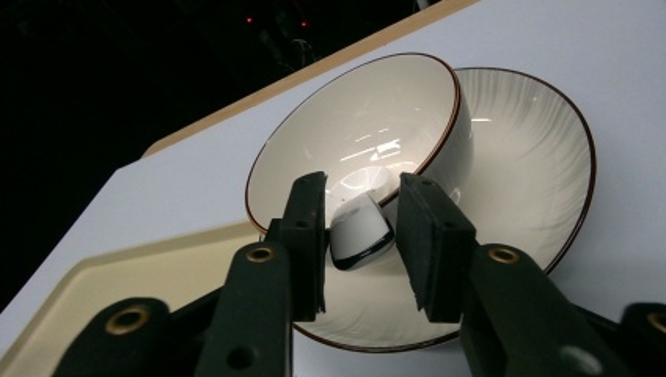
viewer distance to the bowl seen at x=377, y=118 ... 19.7 cm.
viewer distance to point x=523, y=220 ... 15.7 cm.
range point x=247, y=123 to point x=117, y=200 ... 26.7 cm.
